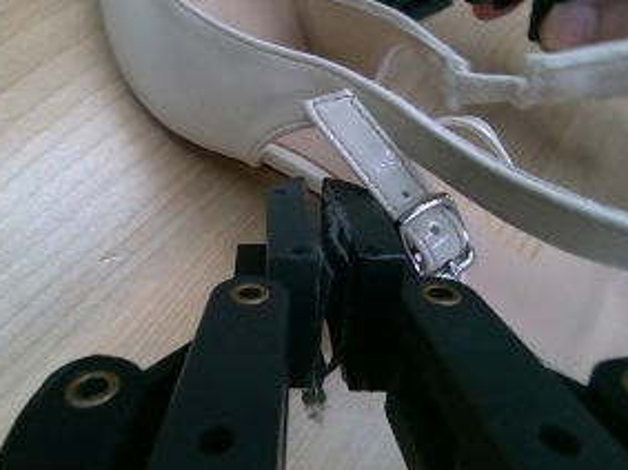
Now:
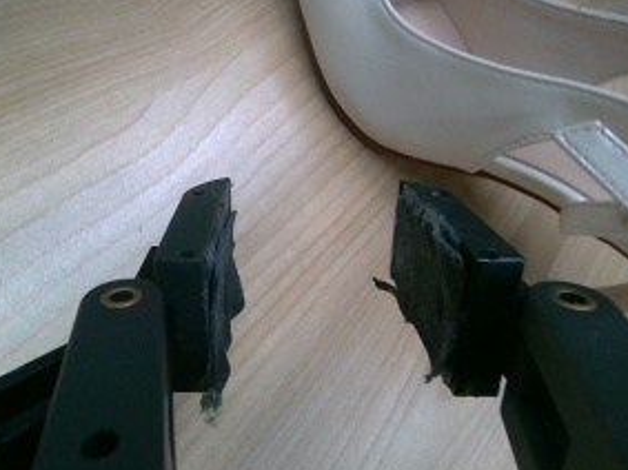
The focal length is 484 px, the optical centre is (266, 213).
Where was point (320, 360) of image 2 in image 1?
hidden
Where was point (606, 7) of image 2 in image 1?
out of view
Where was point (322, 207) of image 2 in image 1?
[103, 210]
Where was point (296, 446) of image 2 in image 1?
out of view
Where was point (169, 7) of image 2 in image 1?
out of view
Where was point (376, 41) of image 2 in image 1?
[149, 15]
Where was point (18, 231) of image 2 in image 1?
out of view
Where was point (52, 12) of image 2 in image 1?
out of view
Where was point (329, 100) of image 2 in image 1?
[128, 87]
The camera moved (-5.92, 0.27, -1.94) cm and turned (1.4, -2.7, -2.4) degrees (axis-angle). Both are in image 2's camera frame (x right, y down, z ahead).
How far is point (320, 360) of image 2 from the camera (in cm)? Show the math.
Same point in image 1: hidden, so can't triangulate
Depth ≈ 14.0 cm
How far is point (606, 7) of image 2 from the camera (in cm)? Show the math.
Same point in image 1: out of view, so can't triangulate
Depth ≈ 29.8 cm
